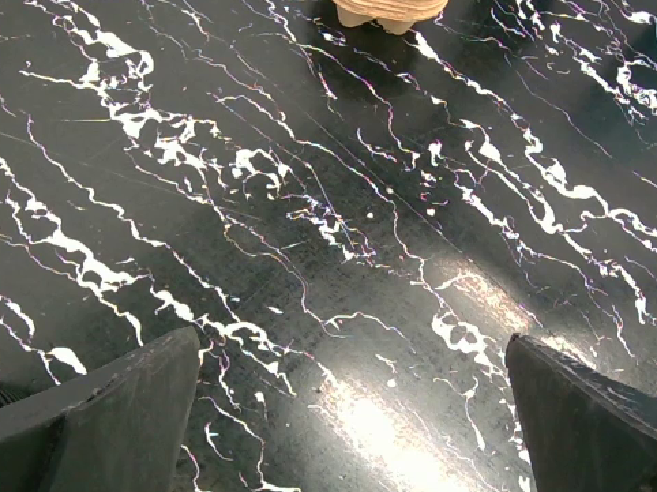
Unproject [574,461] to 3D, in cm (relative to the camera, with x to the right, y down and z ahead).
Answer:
(4.9, 4.3, 10.0)

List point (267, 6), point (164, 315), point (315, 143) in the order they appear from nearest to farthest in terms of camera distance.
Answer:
point (164, 315) → point (315, 143) → point (267, 6)

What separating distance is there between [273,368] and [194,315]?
0.06 m

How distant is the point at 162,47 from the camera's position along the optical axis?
42.9 cm

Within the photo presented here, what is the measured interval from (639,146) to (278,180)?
32.7cm

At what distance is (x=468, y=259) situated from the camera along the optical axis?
0.40 meters

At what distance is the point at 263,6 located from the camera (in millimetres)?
456

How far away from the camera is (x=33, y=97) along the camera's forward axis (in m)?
0.40

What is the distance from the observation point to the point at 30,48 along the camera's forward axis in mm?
412

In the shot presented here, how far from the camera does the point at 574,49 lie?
493mm

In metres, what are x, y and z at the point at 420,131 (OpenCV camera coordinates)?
(0.076, -0.093, 0.437)

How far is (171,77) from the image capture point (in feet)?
1.38

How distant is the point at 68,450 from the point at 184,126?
1.158ft

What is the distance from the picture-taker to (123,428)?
10.2cm

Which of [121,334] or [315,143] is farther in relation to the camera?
[315,143]

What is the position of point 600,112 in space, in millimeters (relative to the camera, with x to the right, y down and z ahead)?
(247, -121, 473)

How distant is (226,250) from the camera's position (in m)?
0.38

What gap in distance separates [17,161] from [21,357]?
136 mm

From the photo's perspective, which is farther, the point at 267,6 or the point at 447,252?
the point at 267,6

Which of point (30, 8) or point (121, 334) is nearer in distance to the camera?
point (121, 334)

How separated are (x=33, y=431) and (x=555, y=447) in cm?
9.9

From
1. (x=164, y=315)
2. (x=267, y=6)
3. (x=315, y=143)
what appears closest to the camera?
(x=164, y=315)

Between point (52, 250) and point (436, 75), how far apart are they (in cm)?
32.7
